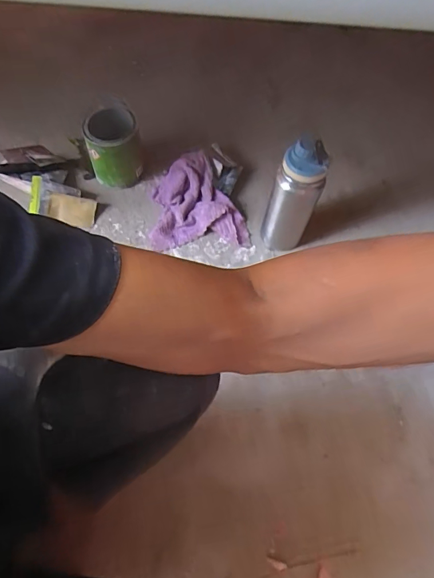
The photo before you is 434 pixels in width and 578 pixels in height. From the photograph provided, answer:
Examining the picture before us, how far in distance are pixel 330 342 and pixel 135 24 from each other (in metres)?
0.90

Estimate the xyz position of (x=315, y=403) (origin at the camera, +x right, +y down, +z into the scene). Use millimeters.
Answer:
(147, 181, 691)

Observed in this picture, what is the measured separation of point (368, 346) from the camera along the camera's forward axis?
253 mm

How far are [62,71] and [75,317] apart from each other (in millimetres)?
1089

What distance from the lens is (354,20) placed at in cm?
28.0

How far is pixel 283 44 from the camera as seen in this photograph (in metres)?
0.98

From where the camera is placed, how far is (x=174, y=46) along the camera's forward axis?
972 mm

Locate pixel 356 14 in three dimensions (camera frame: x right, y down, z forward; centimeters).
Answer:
(8.4, -17.4, 27.1)

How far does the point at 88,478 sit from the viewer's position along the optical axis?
1.136 ft

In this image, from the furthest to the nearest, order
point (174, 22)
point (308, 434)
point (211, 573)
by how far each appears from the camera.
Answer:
point (174, 22)
point (308, 434)
point (211, 573)

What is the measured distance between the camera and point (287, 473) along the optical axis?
2.133 feet

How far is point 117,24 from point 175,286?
893 mm

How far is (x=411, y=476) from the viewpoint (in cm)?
66.2

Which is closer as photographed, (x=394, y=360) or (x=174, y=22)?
(x=394, y=360)

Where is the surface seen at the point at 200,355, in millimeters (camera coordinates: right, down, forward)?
(-13, 41, 262)

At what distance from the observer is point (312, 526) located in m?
0.62

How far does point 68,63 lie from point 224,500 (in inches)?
41.22

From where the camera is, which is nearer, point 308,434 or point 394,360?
point 394,360

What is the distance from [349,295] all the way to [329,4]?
0.584ft

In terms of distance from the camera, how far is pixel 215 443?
0.65 meters

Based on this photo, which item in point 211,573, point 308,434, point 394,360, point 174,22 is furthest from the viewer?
point 174,22

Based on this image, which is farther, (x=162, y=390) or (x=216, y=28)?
(x=216, y=28)

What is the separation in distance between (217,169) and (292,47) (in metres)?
0.38
